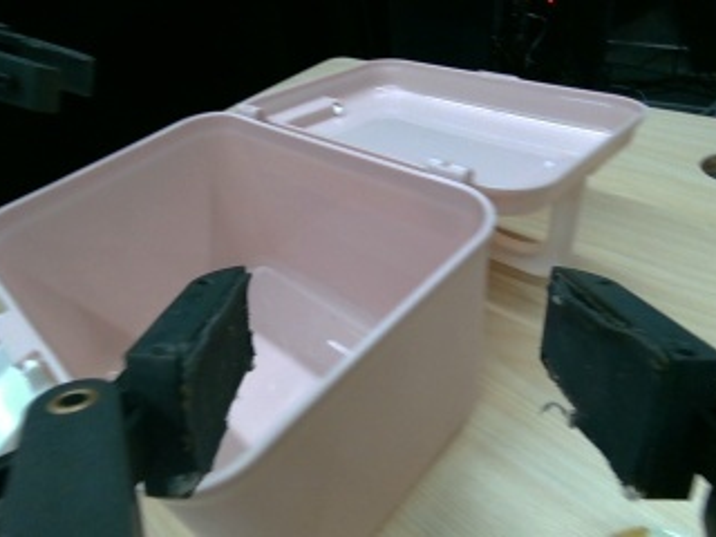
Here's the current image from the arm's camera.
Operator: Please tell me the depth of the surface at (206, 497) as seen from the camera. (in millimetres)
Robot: 102 mm.
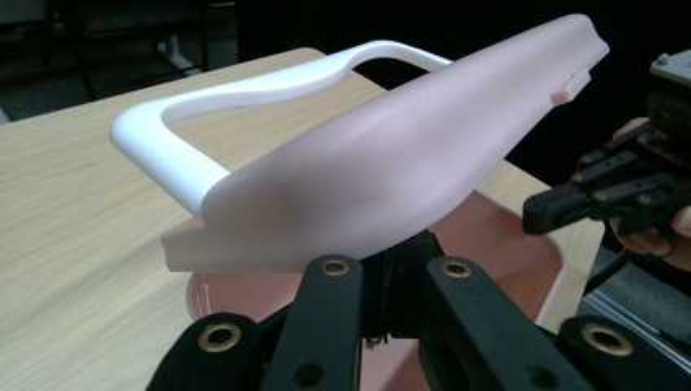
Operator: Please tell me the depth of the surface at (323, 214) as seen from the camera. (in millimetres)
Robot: 75 mm.
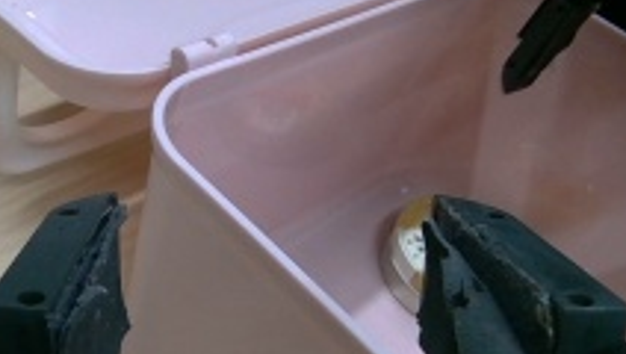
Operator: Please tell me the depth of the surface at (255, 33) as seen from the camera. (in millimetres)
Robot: 210 mm.
